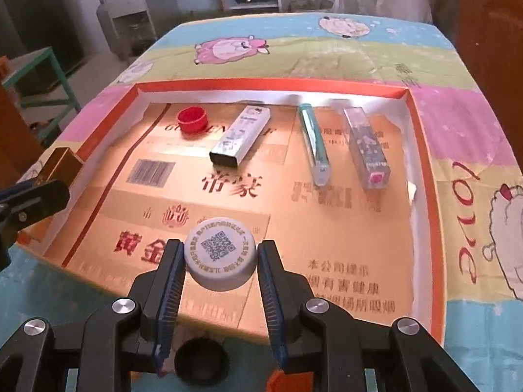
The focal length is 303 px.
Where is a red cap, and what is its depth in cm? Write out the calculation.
Location: (192, 119)
Edge pixels: (178, 126), (207, 116)
Size in pixels = sqrt((207 - 178)^2 + (126 - 116)^2) = 31 px
Physical size: about 3.0 cm
Depth = focal length * physical size / size in pixels = 303 * 3.0 / 31 = 29.3 cm
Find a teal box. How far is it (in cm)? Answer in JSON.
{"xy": [313, 141], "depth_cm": 22.4}
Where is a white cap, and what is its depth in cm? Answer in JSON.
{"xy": [220, 258], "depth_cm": 11.4}
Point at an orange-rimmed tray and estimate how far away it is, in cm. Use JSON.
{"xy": [422, 148], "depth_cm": 19.4}
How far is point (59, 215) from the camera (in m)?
0.246
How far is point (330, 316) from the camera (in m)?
0.072
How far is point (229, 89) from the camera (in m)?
0.310
